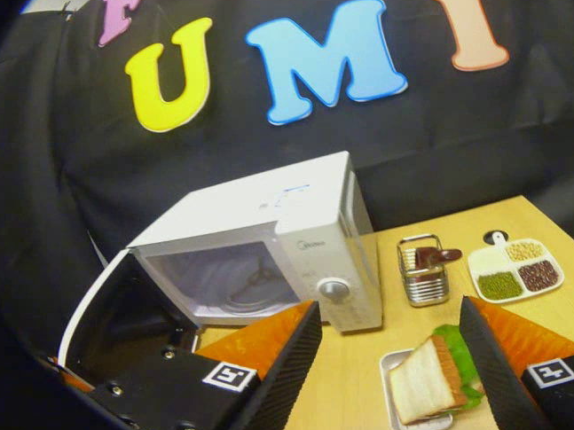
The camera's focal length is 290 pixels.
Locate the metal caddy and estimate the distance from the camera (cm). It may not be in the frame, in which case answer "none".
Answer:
(422, 276), 41 centimeters
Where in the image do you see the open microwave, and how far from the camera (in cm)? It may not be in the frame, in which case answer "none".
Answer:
(272, 250), 40 centimeters
